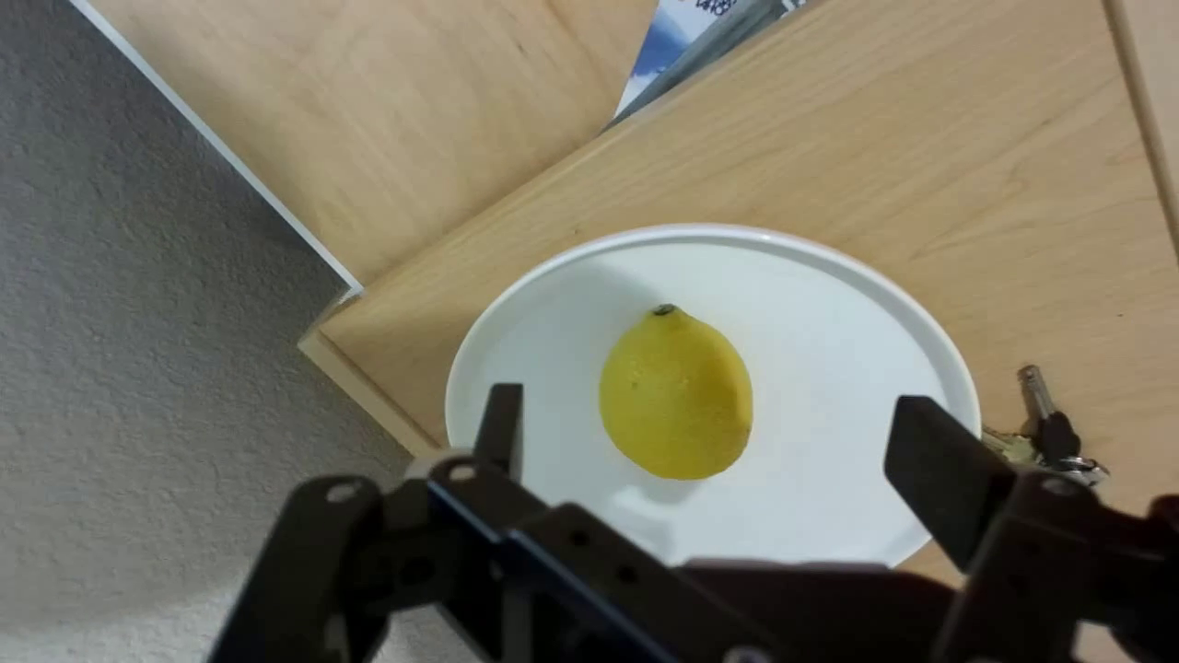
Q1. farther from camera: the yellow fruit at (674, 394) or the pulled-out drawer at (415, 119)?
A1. the pulled-out drawer

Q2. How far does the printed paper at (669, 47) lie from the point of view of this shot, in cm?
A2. about 28.6 cm

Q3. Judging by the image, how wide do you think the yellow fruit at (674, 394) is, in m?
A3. about 0.070 m

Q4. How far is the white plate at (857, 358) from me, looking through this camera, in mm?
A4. about 309 mm

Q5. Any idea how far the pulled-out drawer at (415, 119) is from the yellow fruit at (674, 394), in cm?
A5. about 18.1 cm

